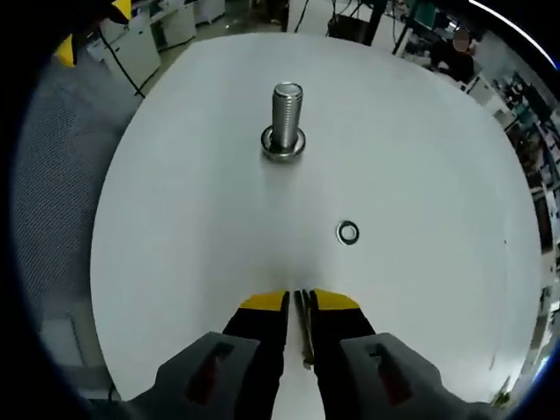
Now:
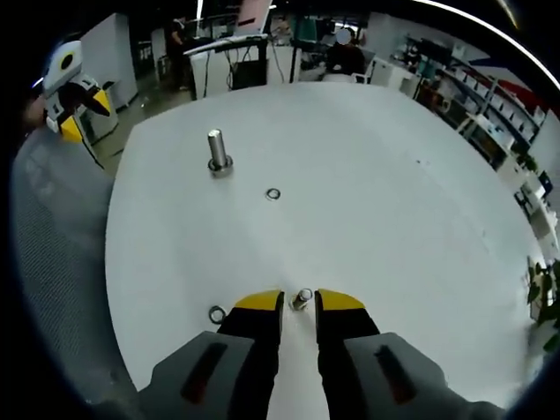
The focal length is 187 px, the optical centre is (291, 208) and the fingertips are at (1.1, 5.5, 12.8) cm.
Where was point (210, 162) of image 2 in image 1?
[266, 134]
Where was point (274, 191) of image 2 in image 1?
[350, 227]
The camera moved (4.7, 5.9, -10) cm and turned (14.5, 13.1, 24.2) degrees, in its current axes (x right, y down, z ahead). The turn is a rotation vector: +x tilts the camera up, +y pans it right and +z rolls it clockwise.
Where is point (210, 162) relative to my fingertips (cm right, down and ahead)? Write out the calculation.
In image 1: (266, 134)
Lens distortion: small
Corrected for the turn = (266, 134) rotated by (-14.5, -13.1, -24.2) degrees = (205, 206)
Shift in y = 206 - 162 = 44 px
Pixels from centre = 206 - 208 = -2 px
Depth = (focal length * move down - pixels from centre * move ahead) / shift = (187 * 5.9 - (-2) * (-10)) / 44 = (1103.3 - 20) / 44 = 1083.3 / 44 = 24.6 cm
Right of the camera: about -11.6 cm
Down from the camera: about -6.6 cm
From the fingertips = (right, down, depth) - fingertips = (-11.6, -6.6, 24.6) - (1.1, 5.5, 12.8) = (-12.7, -12.1, 11.8) cm
Between the fingers? no
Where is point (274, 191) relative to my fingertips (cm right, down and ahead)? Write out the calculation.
In image 1: (350, 227)
Lens distortion: small
Corrected for the turn = (350, 227) rotated by (-14.5, -13.1, -24.2) degrees = (320, 256)
Shift in y = 256 - 191 = 65 px
Pixels from centre = 256 - 208 = 48 px
Depth = (focal length * move down - pixels from centre * move ahead) / shift = (187 * 5.9 - 48 * (-10)) / 65 = (1103.3 - (-480)) / 65 = 1583.3 / 65 = 24.4 cm
Right of the camera = (x - centre x) * depth / focal length = (274 - 291) * 24.4 / 187 = -2.2 cm
Down from the camera = (y - centre y) * depth / focal length = (191 - 208) * 24.4 / 187 = -2.2 cm
From the fingertips = (right, down, depth) - fingertips = (-2.2, -2.2, 24.4) - (1.1, 5.5, 12.8) = (-3.3, -7.7, 11.6) cm
Between the fingers? no
